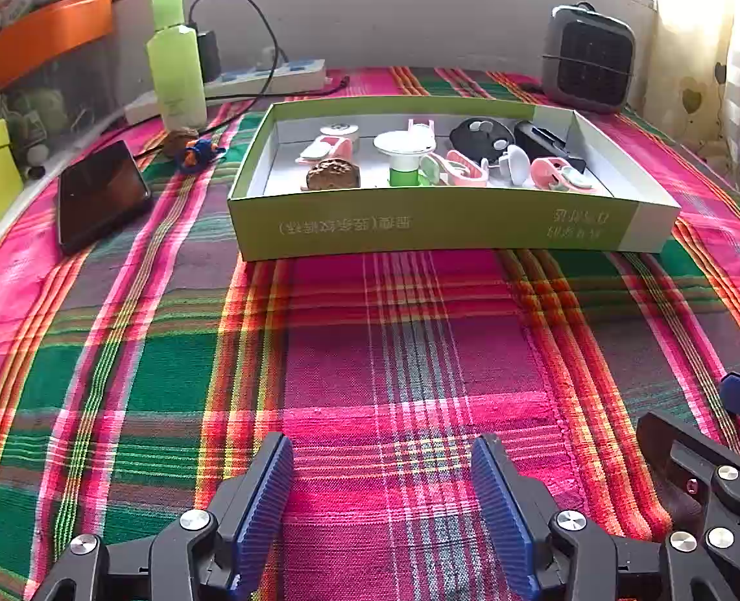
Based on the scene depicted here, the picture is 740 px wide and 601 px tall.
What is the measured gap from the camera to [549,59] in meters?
0.381

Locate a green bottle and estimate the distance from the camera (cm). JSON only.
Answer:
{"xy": [176, 59], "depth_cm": 29.1}

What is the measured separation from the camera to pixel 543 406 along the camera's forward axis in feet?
0.430

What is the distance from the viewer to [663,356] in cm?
14.4

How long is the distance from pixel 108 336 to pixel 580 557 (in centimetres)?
19.8

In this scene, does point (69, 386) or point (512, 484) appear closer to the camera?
point (512, 484)

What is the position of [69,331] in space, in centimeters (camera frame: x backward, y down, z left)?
(-16.3, 1.2, 15.6)

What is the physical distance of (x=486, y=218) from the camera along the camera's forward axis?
17.9cm

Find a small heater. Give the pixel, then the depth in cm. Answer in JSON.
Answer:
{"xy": [590, 59], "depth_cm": 35.8}

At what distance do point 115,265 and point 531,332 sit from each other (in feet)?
0.732

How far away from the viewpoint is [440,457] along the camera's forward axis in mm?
120

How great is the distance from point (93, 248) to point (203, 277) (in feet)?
0.344

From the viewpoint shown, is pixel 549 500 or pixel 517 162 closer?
pixel 549 500

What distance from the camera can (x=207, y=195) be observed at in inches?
9.55

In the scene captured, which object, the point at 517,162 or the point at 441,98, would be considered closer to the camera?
the point at 517,162

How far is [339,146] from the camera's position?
0.767ft

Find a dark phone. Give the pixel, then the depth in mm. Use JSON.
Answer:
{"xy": [100, 201], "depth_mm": 238}

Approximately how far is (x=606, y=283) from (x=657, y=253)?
6.4 centimetres

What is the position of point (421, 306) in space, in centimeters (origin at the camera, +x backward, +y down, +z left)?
(-16.6, 0.3, -2.2)

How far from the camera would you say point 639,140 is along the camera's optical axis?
0.354 m
